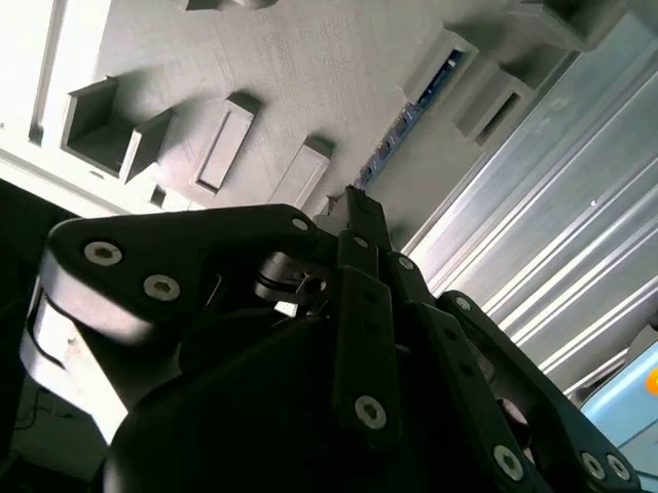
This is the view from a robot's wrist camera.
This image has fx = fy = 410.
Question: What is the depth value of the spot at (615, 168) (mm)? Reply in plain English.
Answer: I'd say 237 mm.

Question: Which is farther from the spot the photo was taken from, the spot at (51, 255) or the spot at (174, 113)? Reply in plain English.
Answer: The spot at (174, 113) lies farther out.

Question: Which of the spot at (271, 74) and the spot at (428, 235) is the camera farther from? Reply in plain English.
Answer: The more distant is the spot at (428, 235).

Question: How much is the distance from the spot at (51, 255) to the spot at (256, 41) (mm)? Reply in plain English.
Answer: Straight line: 171 mm.

